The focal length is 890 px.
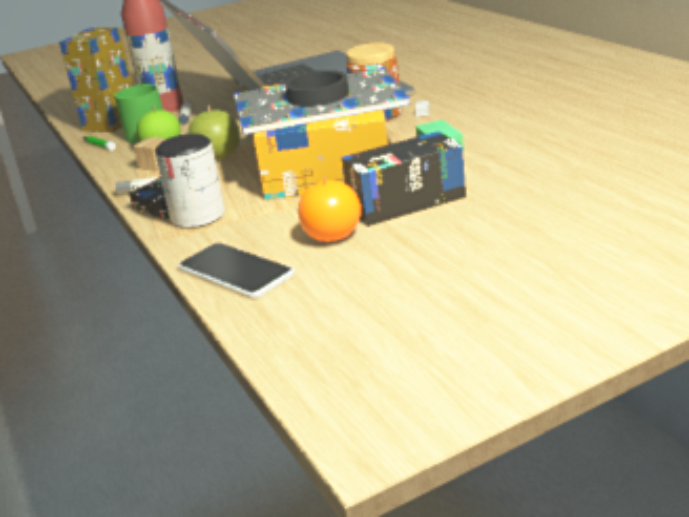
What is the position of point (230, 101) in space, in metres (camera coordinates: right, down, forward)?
(-0.214, -0.294, 1.663)

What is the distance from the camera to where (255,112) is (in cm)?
125.8

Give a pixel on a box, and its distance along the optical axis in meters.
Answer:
(406,177), 1.131 meters

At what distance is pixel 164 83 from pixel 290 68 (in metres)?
0.27

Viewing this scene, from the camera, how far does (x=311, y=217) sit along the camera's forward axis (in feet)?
3.55

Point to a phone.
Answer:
[236, 270]

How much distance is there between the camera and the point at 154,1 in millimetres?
1570

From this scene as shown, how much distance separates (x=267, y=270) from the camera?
1.06 m

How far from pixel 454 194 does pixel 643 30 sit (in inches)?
27.03

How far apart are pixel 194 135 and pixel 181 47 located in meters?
0.95

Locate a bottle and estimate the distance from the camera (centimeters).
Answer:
(148, 34), 157.5 centimeters

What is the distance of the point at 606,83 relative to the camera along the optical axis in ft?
4.92

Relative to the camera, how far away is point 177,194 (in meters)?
1.17

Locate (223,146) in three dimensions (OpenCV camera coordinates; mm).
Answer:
(-185, -173, 1368)

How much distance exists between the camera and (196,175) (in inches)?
45.71

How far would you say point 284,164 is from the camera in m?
1.22

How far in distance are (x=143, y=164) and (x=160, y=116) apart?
0.302ft
